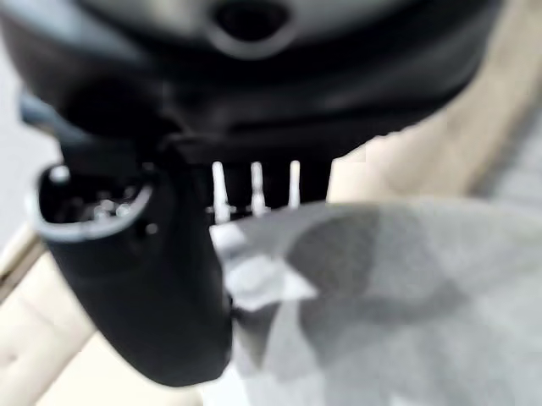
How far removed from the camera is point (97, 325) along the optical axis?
0.276ft

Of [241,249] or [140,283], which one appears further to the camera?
[241,249]

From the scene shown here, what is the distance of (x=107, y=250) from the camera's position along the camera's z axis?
0.224 ft

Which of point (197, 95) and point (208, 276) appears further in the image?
point (208, 276)

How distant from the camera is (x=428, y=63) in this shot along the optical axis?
4.7 centimetres

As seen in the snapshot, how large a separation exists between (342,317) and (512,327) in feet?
0.22

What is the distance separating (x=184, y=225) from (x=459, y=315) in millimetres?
122

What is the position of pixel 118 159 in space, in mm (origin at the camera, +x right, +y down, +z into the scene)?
(-39, -13, 66)

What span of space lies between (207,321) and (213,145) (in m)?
0.07

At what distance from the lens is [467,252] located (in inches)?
4.93

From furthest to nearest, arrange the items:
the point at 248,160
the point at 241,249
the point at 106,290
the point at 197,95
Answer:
1. the point at 241,249
2. the point at 248,160
3. the point at 106,290
4. the point at 197,95

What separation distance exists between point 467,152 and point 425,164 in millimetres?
101

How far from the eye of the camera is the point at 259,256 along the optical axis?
139 millimetres

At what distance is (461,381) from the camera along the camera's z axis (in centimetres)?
9.9

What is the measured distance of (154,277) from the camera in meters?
0.07

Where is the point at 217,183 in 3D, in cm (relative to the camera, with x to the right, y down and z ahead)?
(-2.9, -1.5, 13.8)

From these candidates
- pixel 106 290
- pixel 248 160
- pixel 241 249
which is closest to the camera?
pixel 106 290

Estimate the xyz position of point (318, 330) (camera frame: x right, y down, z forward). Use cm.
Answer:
(2.2, 5.5, 11.8)

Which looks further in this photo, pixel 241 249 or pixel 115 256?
pixel 241 249

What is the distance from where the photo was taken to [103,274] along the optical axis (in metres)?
0.07

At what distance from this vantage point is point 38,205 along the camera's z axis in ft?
0.23

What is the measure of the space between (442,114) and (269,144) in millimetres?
497

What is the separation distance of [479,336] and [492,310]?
1.3 centimetres
